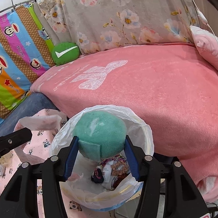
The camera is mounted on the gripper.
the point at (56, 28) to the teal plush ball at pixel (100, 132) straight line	53.6 inches
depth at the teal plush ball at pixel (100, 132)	4.2 inches
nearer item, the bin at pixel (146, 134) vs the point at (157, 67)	The bin at pixel (146, 134)
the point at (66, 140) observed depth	10.3 inches
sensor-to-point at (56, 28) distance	32.8 inches
